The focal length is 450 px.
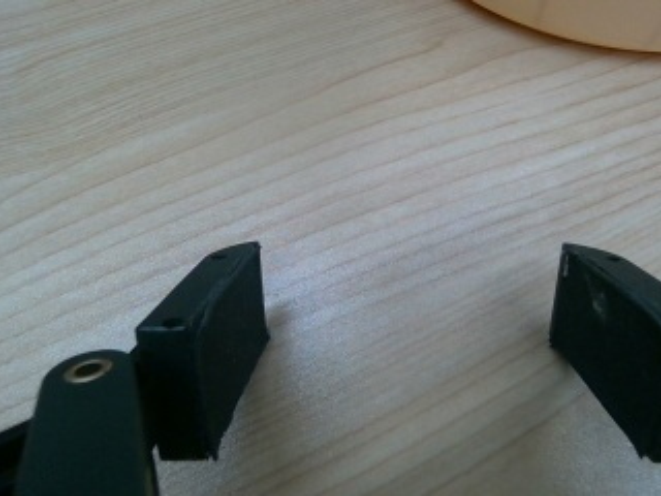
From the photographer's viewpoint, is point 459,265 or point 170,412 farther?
point 459,265

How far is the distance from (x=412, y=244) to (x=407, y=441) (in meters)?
0.057

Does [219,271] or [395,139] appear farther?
[395,139]

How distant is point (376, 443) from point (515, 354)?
46 millimetres

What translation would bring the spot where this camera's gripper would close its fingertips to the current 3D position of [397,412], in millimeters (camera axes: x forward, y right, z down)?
(7, 0, 37)

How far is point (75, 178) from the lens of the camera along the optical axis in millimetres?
158

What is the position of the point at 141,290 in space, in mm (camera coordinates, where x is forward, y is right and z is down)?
(138, -56, 13)

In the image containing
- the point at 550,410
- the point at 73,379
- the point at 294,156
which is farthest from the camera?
the point at 294,156

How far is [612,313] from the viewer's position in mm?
78

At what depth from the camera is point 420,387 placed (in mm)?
122

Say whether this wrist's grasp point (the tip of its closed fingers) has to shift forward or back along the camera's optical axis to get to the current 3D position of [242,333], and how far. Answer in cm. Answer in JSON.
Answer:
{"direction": "back", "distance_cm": 2.3}

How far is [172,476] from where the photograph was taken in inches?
3.74

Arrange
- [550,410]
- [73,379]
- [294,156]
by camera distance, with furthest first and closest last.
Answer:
[294,156] → [550,410] → [73,379]

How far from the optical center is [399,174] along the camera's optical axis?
15.2 cm

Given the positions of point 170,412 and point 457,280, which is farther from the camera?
point 457,280

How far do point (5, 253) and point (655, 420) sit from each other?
17.3 cm

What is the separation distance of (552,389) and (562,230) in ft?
0.169

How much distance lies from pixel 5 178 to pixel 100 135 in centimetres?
3.3

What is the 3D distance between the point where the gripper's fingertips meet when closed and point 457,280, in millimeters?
30

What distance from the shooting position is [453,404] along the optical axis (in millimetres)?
119

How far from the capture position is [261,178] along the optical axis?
6.09 inches

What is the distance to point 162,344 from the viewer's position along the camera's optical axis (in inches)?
2.76

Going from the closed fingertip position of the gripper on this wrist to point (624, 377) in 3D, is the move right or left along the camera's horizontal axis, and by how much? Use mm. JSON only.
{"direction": "right", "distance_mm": 34}

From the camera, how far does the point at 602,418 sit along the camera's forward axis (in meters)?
0.117

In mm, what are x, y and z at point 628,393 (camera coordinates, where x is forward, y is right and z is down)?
(74, 52, 26)

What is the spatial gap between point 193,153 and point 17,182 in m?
0.059

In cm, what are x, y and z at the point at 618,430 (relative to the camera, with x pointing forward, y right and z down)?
(11.6, 7.9, 5.0)
